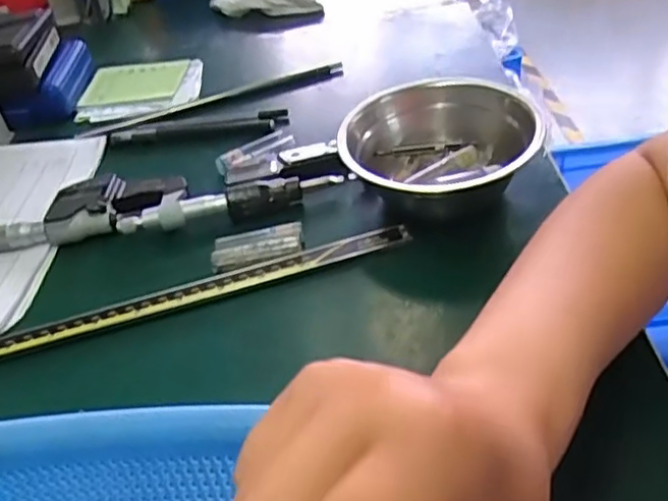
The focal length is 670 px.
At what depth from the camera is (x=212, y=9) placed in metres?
0.734

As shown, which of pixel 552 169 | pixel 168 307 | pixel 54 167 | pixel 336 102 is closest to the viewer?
pixel 168 307

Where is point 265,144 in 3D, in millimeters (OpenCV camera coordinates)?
(-51, -80, 509)

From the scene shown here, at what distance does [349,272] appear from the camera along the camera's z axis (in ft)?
1.334

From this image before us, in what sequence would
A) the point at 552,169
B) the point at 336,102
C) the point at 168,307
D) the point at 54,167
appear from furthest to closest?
the point at 336,102, the point at 54,167, the point at 552,169, the point at 168,307

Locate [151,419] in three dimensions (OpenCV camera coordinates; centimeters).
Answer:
(-7.0, 6.4, 26.0)

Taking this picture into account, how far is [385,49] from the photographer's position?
2.115 ft

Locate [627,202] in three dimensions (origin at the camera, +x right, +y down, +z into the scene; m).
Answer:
(0.133, -0.022, 0.302)

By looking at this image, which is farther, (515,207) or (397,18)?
(397,18)

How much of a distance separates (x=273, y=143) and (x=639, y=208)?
0.288 metres

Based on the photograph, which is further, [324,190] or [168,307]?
[324,190]

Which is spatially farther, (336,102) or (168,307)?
(336,102)

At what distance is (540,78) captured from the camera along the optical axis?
75.35 inches

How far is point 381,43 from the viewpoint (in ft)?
2.122

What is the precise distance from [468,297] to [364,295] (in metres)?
0.063

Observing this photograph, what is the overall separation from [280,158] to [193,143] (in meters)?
0.086

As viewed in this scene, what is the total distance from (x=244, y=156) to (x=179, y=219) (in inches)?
2.91

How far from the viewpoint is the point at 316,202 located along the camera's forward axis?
482 mm

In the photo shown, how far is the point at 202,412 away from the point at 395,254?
18.9 centimetres

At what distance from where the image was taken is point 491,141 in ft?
1.488

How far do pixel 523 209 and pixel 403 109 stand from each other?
0.109 meters

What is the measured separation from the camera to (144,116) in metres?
0.584

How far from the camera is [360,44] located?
2.142 ft
